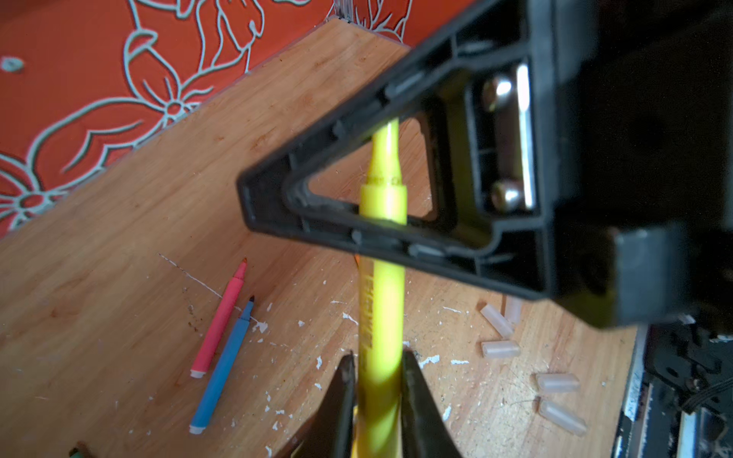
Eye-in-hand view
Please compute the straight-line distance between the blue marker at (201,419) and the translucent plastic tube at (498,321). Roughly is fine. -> About 0.31 m.
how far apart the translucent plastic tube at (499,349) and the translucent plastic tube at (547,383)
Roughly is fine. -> About 0.05 m.
